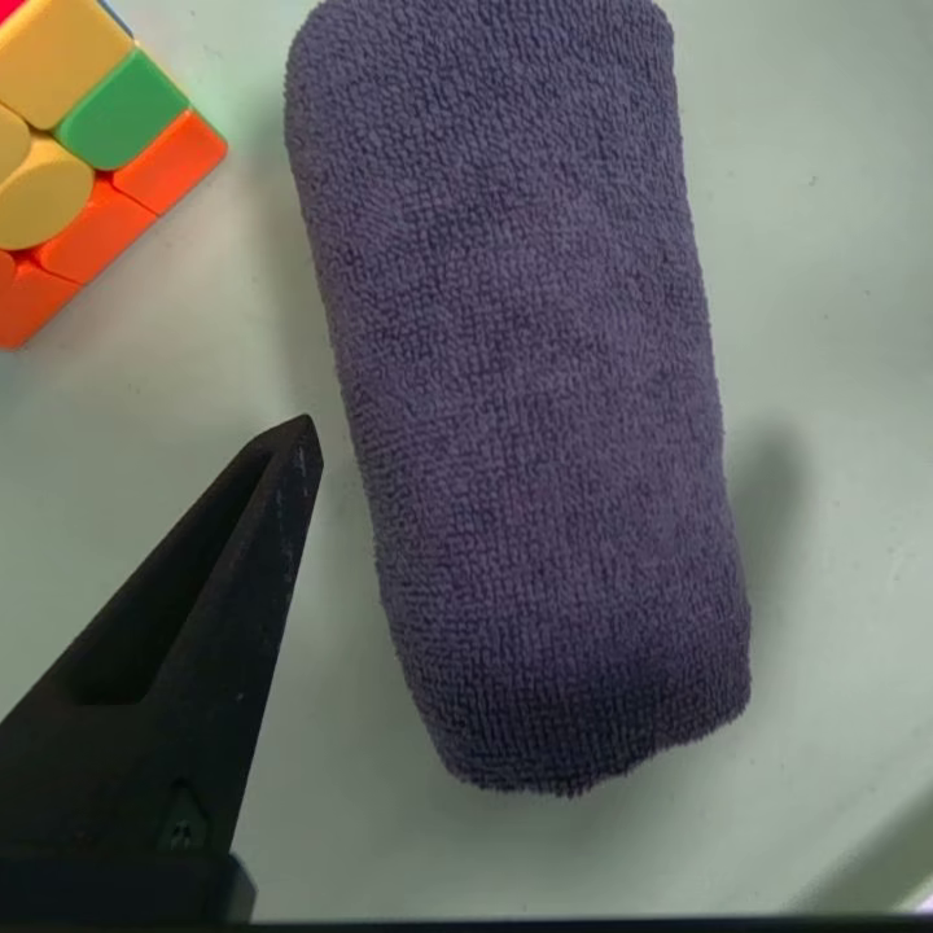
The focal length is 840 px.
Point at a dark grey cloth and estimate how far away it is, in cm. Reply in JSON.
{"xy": [481, 112], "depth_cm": 11.1}
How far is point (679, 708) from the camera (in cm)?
11.6
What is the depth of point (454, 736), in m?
0.11
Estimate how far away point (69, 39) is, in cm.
10.5
